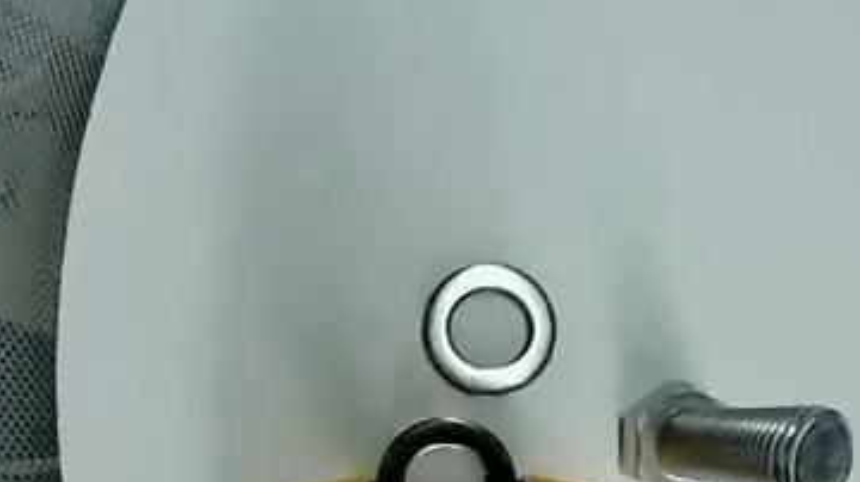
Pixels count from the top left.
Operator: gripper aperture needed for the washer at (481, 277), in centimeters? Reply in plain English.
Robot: Side to side, the width of the washer at (481, 277) is about 3.7 centimeters.
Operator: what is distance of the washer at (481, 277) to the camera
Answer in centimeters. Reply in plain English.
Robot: Relative to the camera, the washer at (481, 277) sits at a depth of 14.2 centimeters.
